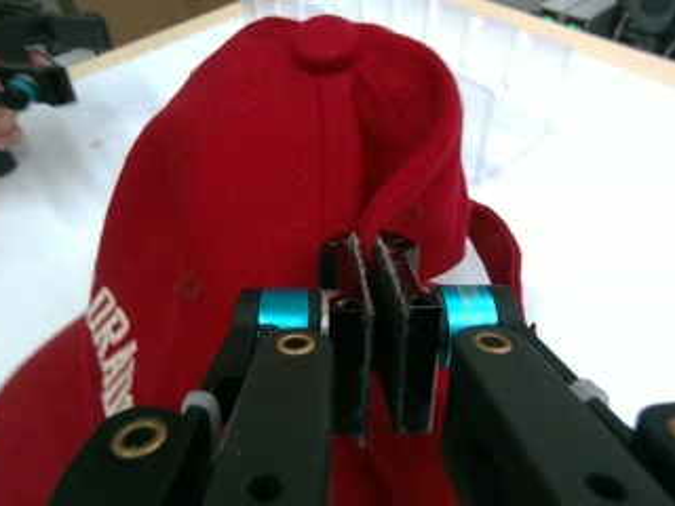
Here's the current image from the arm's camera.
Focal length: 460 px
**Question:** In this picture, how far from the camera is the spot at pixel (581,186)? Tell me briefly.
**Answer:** It's roughly 28.4 centimetres from the lens.

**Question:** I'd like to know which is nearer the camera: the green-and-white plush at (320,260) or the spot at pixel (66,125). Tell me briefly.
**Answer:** The camera can't see the green-and-white plush from here.

